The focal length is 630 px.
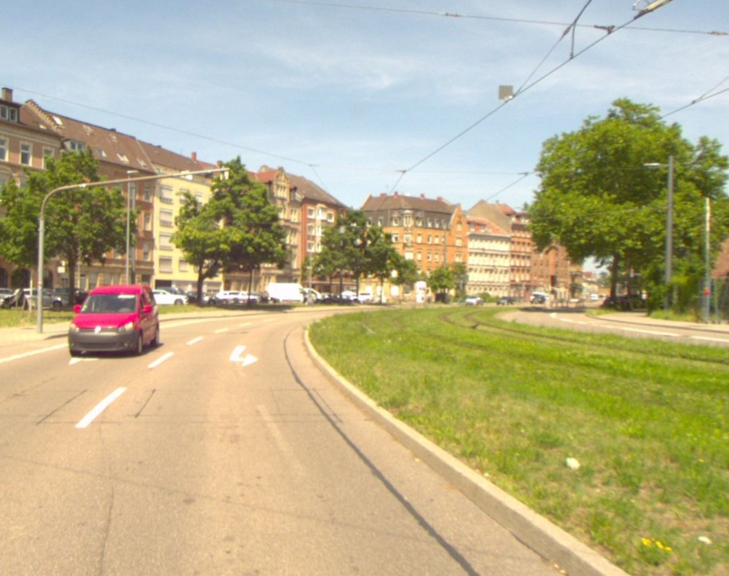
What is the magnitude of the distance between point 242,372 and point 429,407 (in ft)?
18.7

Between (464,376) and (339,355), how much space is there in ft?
9.90

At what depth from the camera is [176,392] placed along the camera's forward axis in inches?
386

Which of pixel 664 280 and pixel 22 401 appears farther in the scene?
pixel 664 280

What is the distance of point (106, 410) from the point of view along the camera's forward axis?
330 inches

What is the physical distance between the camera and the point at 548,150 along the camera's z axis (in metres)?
63.1

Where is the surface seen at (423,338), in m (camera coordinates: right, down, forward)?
(1.64, 1.78, 23.27)

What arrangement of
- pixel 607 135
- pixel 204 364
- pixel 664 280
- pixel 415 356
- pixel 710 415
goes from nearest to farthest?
pixel 710 415, pixel 204 364, pixel 415 356, pixel 664 280, pixel 607 135

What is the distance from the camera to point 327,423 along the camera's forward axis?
27.3 ft

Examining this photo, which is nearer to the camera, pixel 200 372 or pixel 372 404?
pixel 372 404

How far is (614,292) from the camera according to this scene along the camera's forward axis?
61036mm

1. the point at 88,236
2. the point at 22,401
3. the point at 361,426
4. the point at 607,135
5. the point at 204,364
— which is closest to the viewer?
the point at 361,426

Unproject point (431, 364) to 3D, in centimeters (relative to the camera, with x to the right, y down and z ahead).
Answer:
(112, 159, 1377)

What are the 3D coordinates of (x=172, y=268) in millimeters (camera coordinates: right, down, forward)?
(-23085, -2307, 70345)

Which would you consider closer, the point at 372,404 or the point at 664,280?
the point at 372,404

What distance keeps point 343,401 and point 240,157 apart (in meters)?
45.7

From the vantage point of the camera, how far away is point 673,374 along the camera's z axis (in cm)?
1349

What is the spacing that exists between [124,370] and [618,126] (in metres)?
52.7

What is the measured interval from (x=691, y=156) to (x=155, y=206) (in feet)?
158

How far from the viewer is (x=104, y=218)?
3643cm

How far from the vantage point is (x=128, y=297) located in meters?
15.3

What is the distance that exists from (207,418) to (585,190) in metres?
54.5

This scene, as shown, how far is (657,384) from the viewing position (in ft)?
40.7
